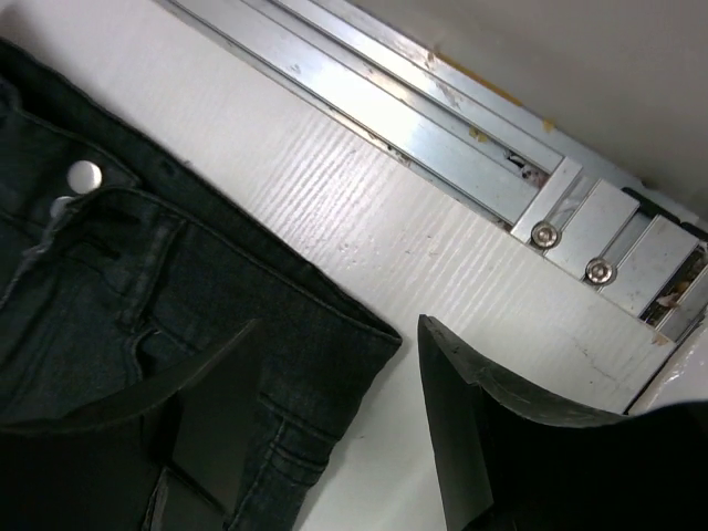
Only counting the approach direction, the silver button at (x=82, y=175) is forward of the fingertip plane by 9 cm.
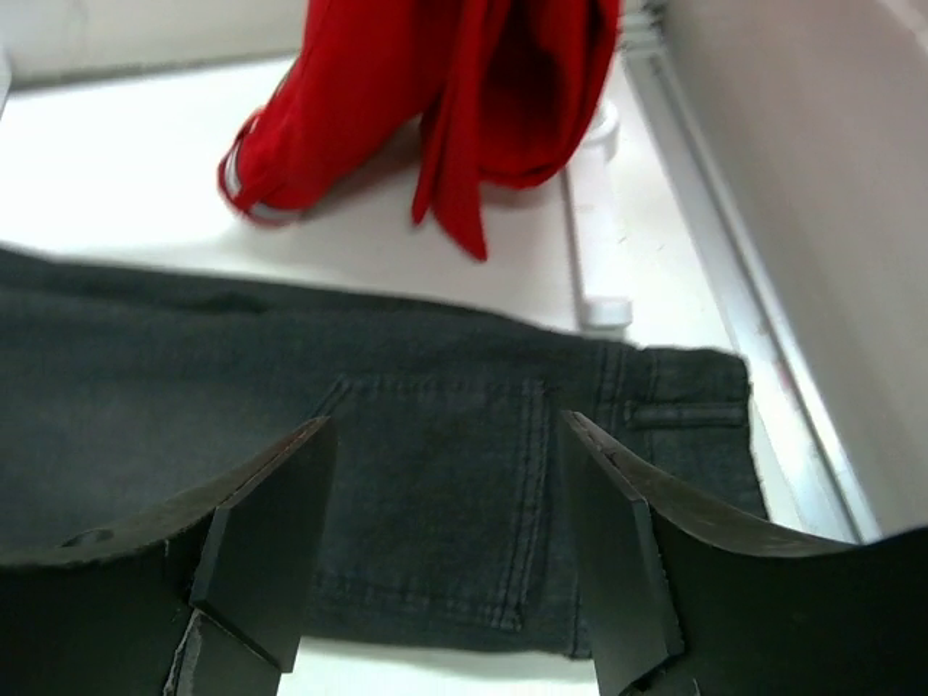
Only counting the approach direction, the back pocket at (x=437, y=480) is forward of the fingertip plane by 6 cm.
